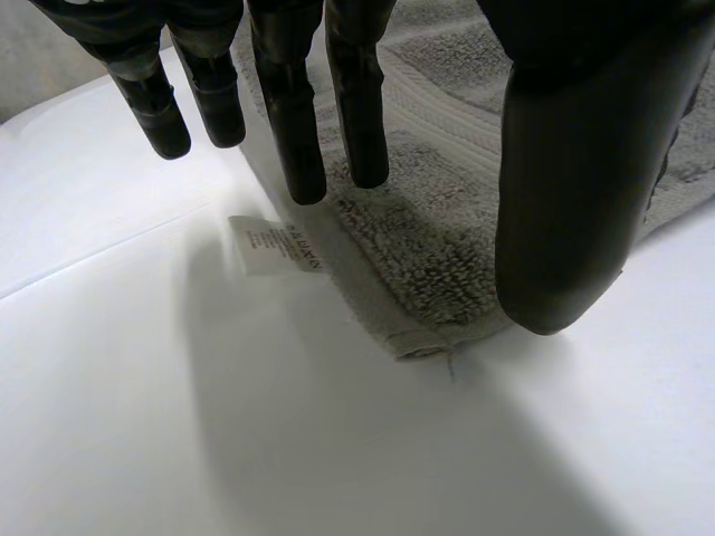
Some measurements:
Relative to the camera, pixel 45,85 sits at a depth of 61.5 cm.
Pixel 46,91 appears at a camera distance of 62.0 cm.
The image puts pixel 60,39 at a depth of 59.5 cm.
The direct distance between pixel 46,91 and pixel 60,39 works out to 7.5 cm.
